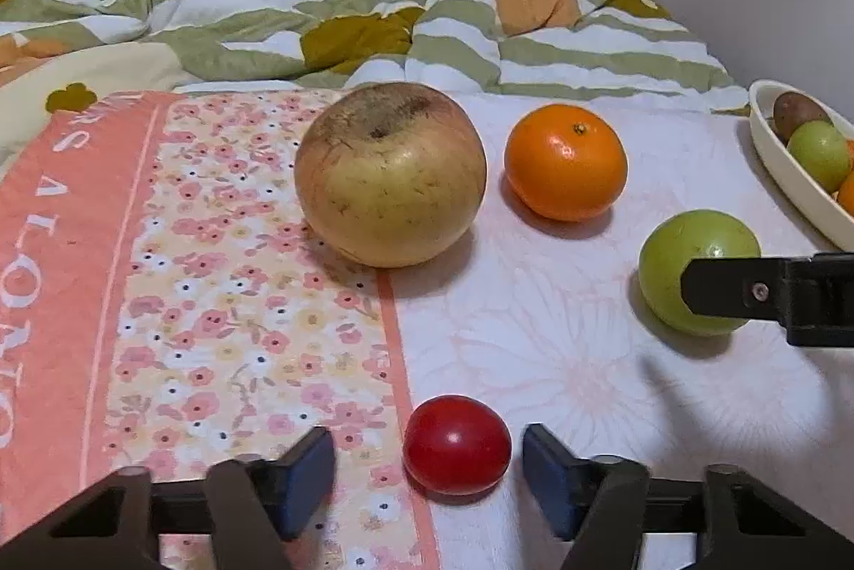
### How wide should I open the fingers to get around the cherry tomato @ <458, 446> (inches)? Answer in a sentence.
The cherry tomato @ <458, 446> measures 1.3in across.

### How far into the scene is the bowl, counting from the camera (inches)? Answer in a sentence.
The bowl appears at a camera distance of 10.3in.

